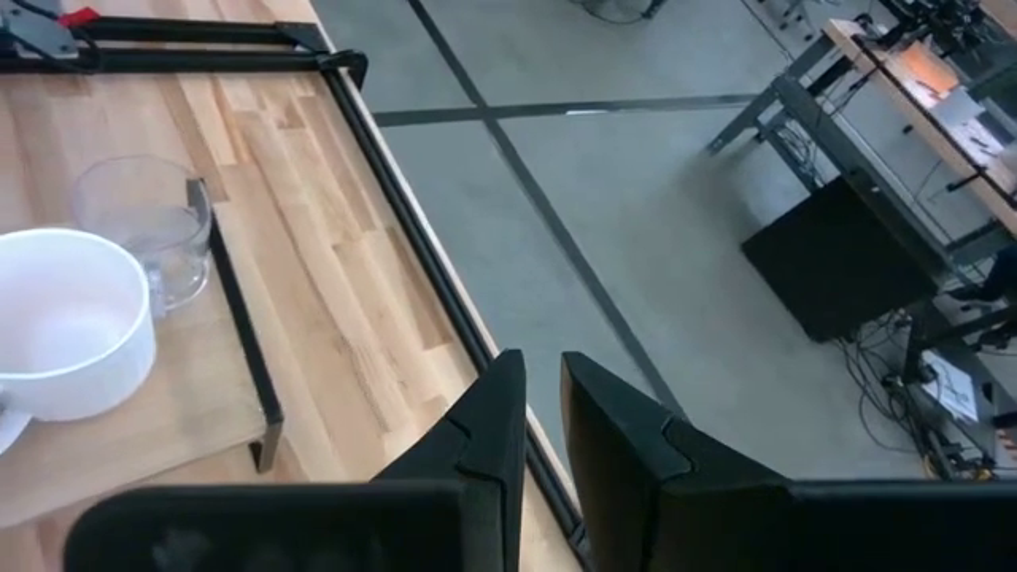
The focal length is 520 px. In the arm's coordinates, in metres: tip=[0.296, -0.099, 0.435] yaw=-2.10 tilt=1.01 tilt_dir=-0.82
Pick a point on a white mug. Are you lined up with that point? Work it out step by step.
White mug: at (75, 296)
Where the gripper would land, going straight down: (306, 564)
Gap right in the image: about -0.173 m
Gap up in the image: about 0.111 m
Image right, in the arm's axes = (cos(yaw), sin(yaw)) = (cos(-2.10), sin(-2.10)) = (-0.505, -0.863)
Image up, in the arm's axes = (-sin(yaw), cos(yaw)) = (0.863, -0.505)
Move = gap right * image right + gap up * image up = -0.173 * (-0.505, -0.863) + 0.111 * (0.863, -0.505) = (0.183, 0.093) m
Target = tip + move = (0.296, -0.099) + (0.183, 0.093) = (0.479, -0.006) m
Distance to move = sqrt(0.183^2 + 0.093^2) = 0.205 m
Lined up (within 0.02 m)? 0.205 >= 0.02, so no
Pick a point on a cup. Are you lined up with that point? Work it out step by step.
Cup: at (139, 197)
Where the gripper would land, going straight down: (306, 564)
Gap right in the image: about -0.172 m
Gap up in the image: about 0.197 m
Image right, in the arm's axes = (cos(yaw), sin(yaw)) = (cos(-2.10), sin(-2.10)) = (-0.505, -0.863)
Image up, in the arm's axes = (-sin(yaw), cos(yaw)) = (0.863, -0.505)
Move = gap right * image right + gap up * image up = -0.172 * (-0.505, -0.863) + 0.197 * (0.863, -0.505) = (0.257, 0.049) m
Target = tip + move = (0.296, -0.099) + (0.257, 0.049) = (0.553, -0.050) m
Distance to move = sqrt(0.257^2 + 0.049^2) = 0.262 m
Lined up (within 0.02 m)? 0.262 >= 0.02, so no
